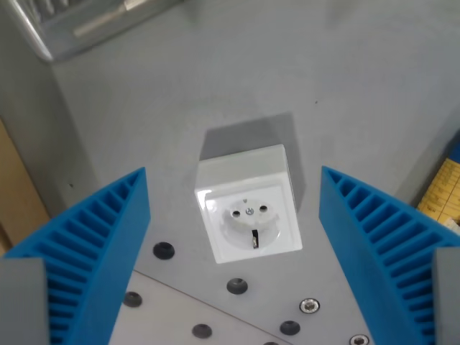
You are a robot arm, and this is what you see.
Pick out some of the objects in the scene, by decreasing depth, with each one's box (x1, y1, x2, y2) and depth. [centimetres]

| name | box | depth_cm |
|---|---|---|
| black rubber plug | [192, 324, 212, 339] | 40.0 |
| black rubber plug | [280, 321, 300, 336] | 39.3 |
| black rubber plug | [123, 292, 142, 308] | 38.4 |
| metal screw | [299, 298, 320, 314] | 38.1 |
| black rubber plug | [226, 278, 248, 295] | 37.4 |
| black rubber plug | [153, 242, 175, 260] | 35.9 |
| wooden board | [0, 121, 49, 254] | 31.2 |
| yellow measuring tape | [418, 158, 460, 224] | 30.4 |
| white power socket | [195, 145, 302, 263] | 27.9 |

